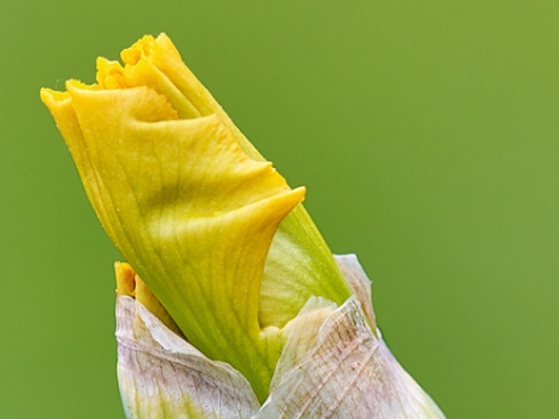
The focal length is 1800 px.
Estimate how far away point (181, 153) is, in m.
0.15
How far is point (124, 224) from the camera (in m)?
0.15
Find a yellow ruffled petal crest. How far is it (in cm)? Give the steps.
Location: (194, 206)
Edges: (97, 64), (282, 346)
Size in the image = √((282 − 97)² + (346 − 64)²) = 337 px
True size ≈ 2.9 cm
Depth = focal length × true size / size in the image = 1800 × 2.9 / 337 = 15.5 cm
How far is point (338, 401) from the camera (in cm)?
16.2
